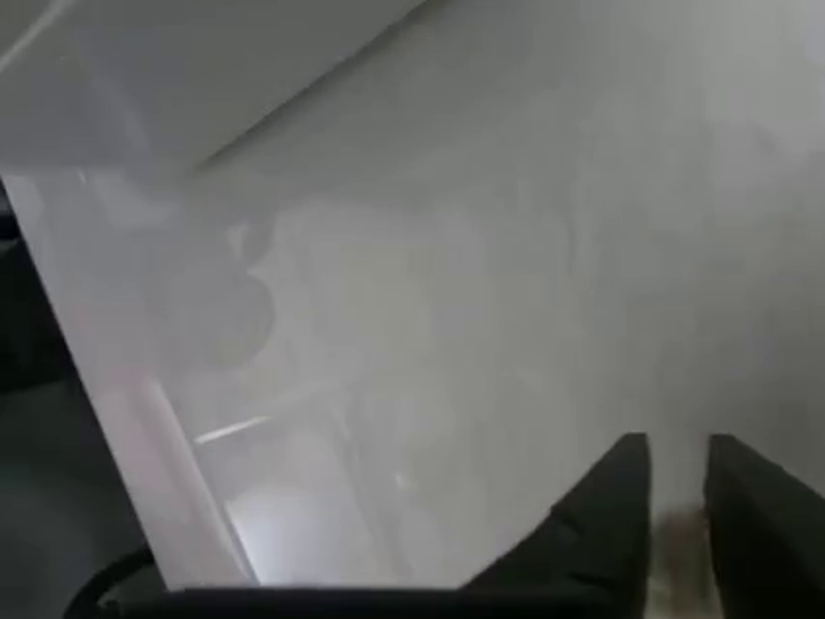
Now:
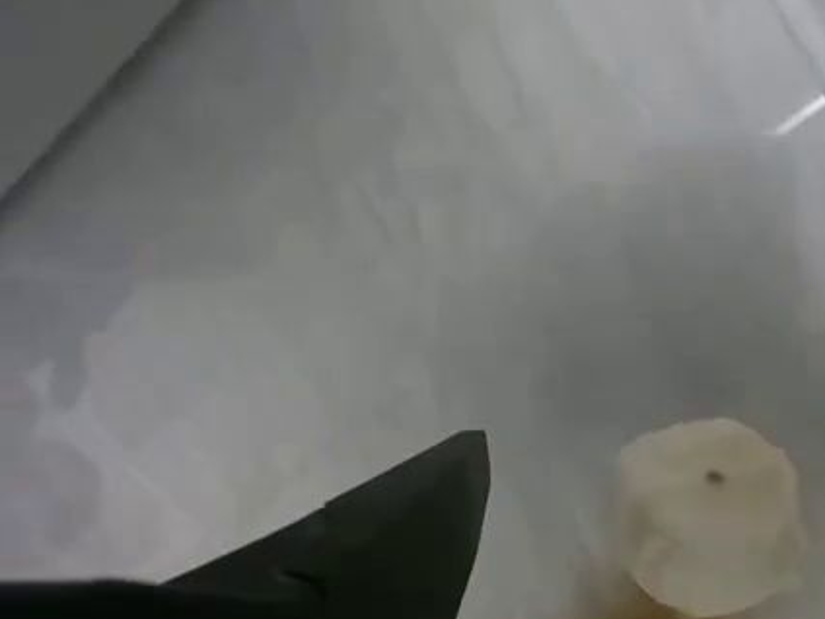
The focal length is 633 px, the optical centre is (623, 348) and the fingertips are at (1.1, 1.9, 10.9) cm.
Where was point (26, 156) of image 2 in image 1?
[281, 94]
